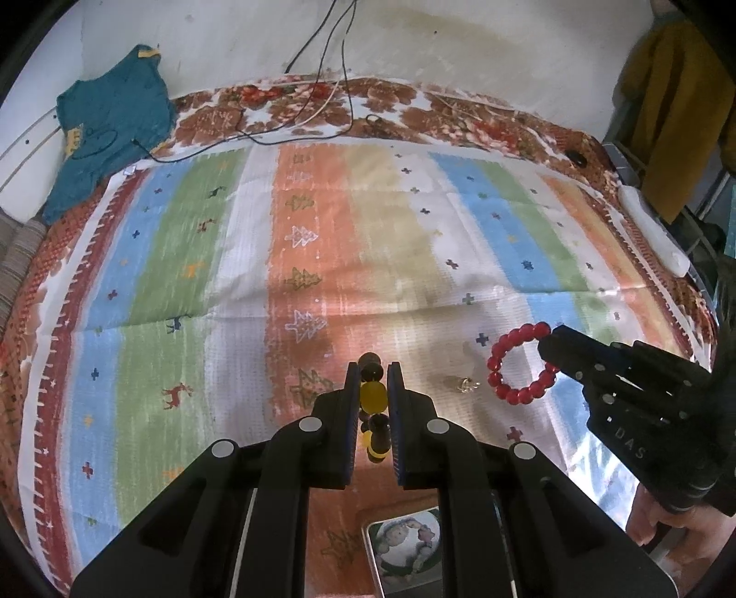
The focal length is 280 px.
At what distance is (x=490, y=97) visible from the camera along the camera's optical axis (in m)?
0.733

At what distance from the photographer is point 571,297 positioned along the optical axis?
1.214 feet

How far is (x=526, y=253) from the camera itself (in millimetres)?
409

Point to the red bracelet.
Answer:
(520, 363)

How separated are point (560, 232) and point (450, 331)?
0.384 meters

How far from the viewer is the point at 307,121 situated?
1.806 ft

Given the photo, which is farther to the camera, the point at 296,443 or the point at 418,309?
the point at 418,309

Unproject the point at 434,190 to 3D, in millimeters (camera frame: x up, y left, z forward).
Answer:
(197, -108, 459)

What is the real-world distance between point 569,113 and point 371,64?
2.679 feet

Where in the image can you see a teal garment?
(110, 133)

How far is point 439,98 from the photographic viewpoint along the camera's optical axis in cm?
67.8

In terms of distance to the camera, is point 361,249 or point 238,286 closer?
point 238,286

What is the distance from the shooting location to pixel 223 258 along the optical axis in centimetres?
31.2

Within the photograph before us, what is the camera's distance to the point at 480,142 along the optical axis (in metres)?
0.649

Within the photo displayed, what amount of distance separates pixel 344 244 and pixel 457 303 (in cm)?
15.9

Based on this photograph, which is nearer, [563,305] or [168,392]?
[168,392]

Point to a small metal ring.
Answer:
[464,384]

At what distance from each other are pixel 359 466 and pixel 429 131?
723 millimetres

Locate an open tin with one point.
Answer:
[400,552]

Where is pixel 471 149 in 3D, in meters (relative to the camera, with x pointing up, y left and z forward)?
(0.389, -0.250, 0.610)

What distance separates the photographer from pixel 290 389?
0.242 meters
